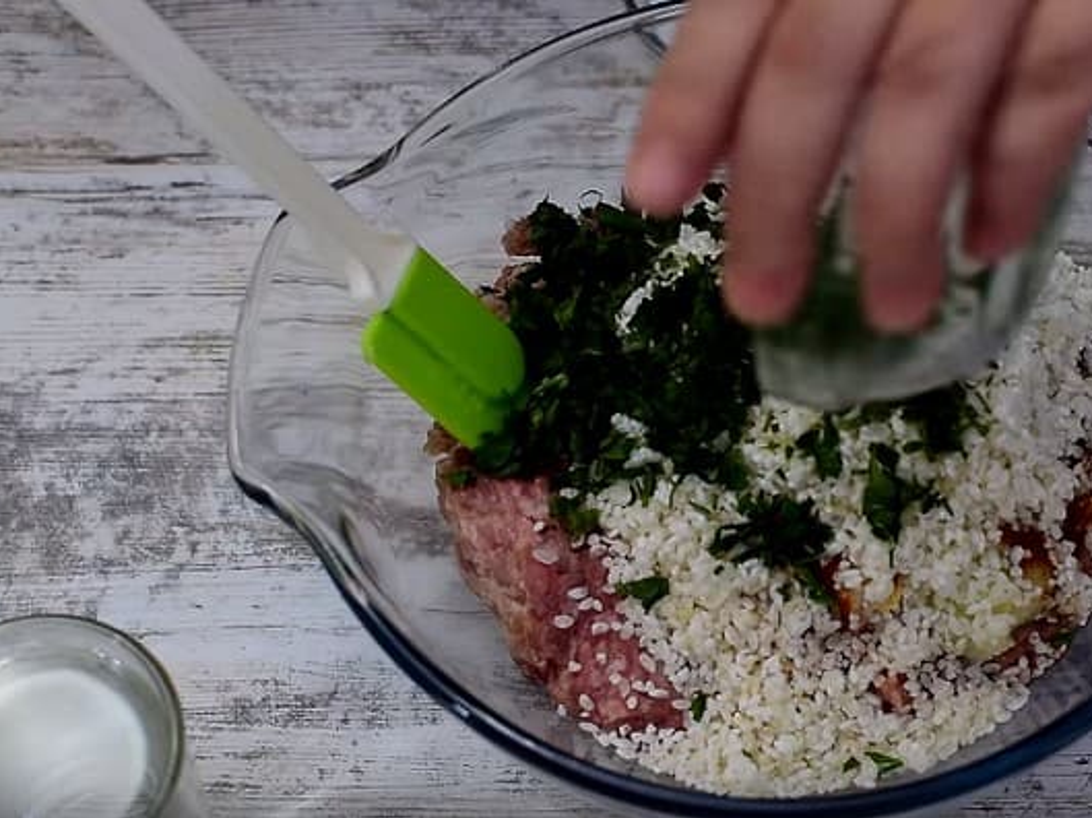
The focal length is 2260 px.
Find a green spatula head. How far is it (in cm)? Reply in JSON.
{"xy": [446, 352], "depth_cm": 53.6}
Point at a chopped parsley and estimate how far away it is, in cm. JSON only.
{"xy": [620, 364], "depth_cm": 54.8}
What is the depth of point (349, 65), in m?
0.709
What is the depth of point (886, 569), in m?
0.525
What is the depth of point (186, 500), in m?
0.629
